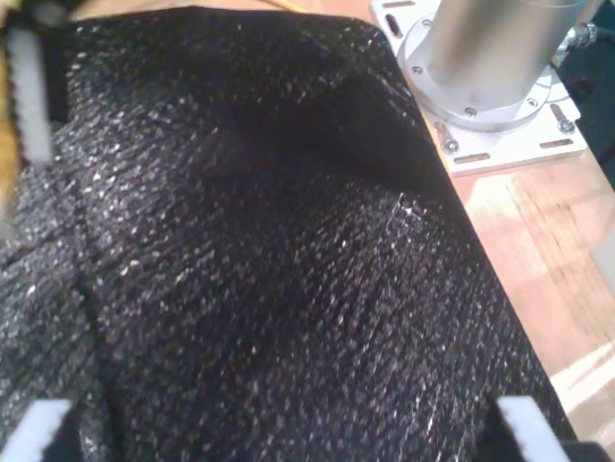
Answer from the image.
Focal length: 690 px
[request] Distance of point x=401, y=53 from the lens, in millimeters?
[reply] 562 millimeters, roughly.
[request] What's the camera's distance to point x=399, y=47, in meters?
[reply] 0.567 meters, roughly.
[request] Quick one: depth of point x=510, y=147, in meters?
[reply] Around 0.538 meters.
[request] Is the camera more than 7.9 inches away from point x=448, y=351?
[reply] yes
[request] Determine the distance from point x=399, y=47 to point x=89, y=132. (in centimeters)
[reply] Estimated: 27.9 centimeters.
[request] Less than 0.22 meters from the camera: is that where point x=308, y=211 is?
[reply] no
